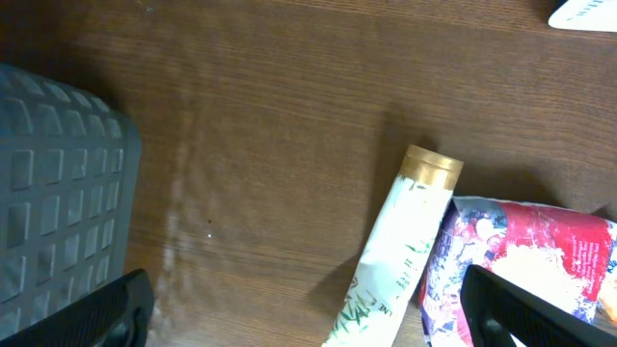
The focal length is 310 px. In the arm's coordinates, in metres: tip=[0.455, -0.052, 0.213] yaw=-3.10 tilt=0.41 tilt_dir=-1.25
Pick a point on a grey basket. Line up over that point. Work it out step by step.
Grey basket: pixel (69, 143)
Where the gripper would land: (334, 193)
Gap right in the picture ≈ -0.185 m
Gap up in the picture ≈ 0.046 m
Picture right, in the arm's axes = (cos(yaw), sin(yaw)) = (cos(-3.10), sin(-3.10)) = (-0.999, -0.042)
Picture up, in the arm's axes = (-sin(yaw), cos(yaw)) = (0.042, -0.999)
Move = gap right × picture right + gap up × picture up = -0.185 × (-0.999, -0.042) + 0.046 × (0.042, -0.999) = (0.187, -0.038) m
New position = tip + move = (0.455, -0.052) + (0.187, -0.038) = (0.642, -0.090) m
Distance to move = √(0.187² + (-0.038)²) = 0.191 m
Lined up before the move (within 0.02 m)? 0.191 ≥ 0.02, so no
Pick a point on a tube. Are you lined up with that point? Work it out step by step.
Tube: pixel (401, 239)
Where the gripper would land: (334, 193)
Gap right in the picture ≈ 0.060 m
Gap up in the picture ≈ -0.033 m
Picture right, in the arm's axes = (cos(yaw), sin(yaw)) = (cos(-3.10), sin(-3.10)) = (-0.999, -0.042)
Picture up, in the arm's axes = (-sin(yaw), cos(yaw)) = (0.042, -0.999)
Move = gap right × picture right + gap up × picture up = 0.060 × (-0.999, -0.042) + (-0.033) × (0.042, -0.999) = (-0.061, 0.030) m
New position = tip + move = (0.455, -0.052) + (-0.061, 0.030) = (0.394, -0.022) m
Distance to move = √((-0.061)² + 0.030²) = 0.068 m
Lined up (within 0.02 m)? 0.068 ≥ 0.02, so no
